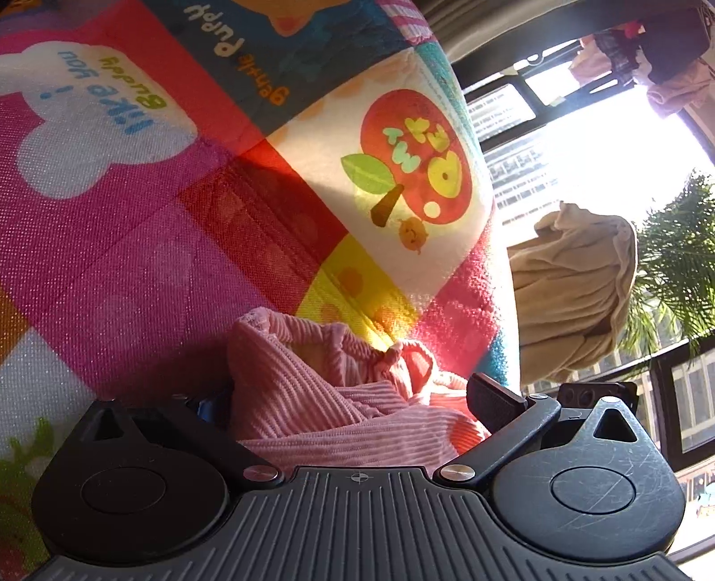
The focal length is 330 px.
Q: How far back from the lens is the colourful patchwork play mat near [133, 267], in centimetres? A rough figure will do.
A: Approximately 13 centimetres
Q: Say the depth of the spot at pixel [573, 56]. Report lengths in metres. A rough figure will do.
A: Approximately 1.84 metres
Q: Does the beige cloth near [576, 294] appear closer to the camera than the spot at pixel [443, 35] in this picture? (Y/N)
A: N
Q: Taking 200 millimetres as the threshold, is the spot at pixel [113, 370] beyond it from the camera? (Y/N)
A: N
